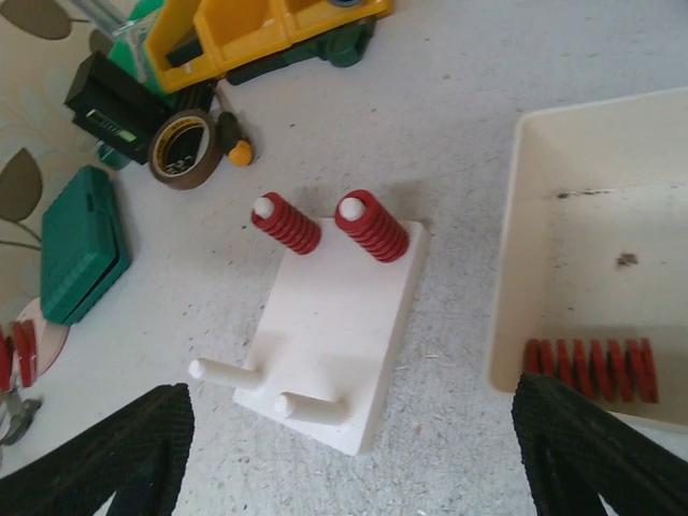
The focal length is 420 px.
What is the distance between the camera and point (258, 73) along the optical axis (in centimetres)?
52.0

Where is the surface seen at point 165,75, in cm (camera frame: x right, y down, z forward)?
(-24.4, -25.0, 57.4)

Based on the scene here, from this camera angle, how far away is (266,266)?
1.249ft

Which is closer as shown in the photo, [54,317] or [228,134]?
[228,134]

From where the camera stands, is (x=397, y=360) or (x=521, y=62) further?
(x=521, y=62)

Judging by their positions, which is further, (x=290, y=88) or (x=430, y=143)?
(x=290, y=88)

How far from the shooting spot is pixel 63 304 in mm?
492

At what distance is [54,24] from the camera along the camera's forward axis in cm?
64.9

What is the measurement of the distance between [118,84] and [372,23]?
0.338 m

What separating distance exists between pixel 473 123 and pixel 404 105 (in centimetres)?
7.3

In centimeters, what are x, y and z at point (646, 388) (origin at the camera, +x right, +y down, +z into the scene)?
(13.5, 5.8, 18.2)

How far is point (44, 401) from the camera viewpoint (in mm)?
493

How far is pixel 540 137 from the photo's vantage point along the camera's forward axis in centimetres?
22.0

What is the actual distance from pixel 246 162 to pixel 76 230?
0.835 feet

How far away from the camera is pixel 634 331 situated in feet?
0.693

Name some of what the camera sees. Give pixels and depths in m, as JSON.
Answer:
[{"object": "tape roll", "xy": [183, 151], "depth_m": 0.521}, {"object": "green case", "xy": [82, 247], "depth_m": 0.495}, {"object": "cream tray", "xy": [516, 269], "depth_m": 0.203}, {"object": "plate", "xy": [333, 333], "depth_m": 0.295}]

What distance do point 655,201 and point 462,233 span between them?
10.9 cm

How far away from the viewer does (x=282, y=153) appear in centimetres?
43.6
